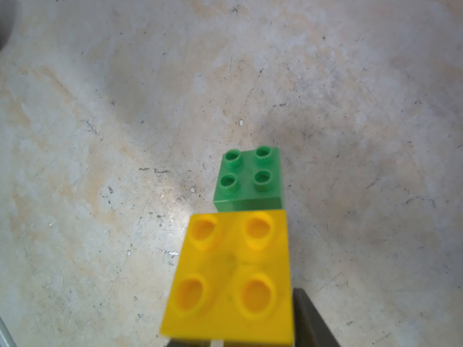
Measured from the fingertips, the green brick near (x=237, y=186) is 5cm away.
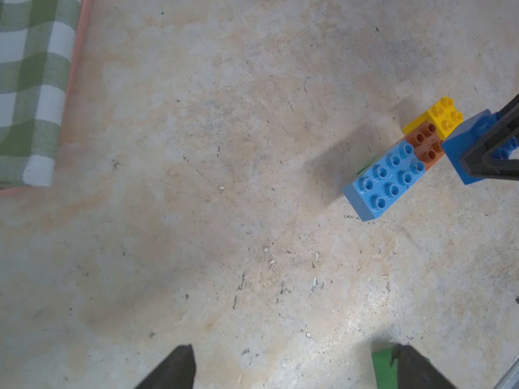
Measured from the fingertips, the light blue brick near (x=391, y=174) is 15cm away.
